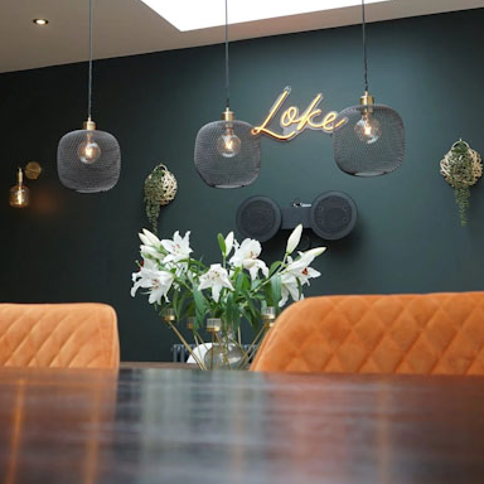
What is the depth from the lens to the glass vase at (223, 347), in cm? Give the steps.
Opposite edges: (213, 318), (213, 369)
Real size parallel to the image plane ≈ 12.9 cm
Size in the image = 369 − 318 = 51 px
Focal length ≈ 740 px
Depth = focal length × real size / size in the image = 740 × 12.9 / 51 = 187.2 cm
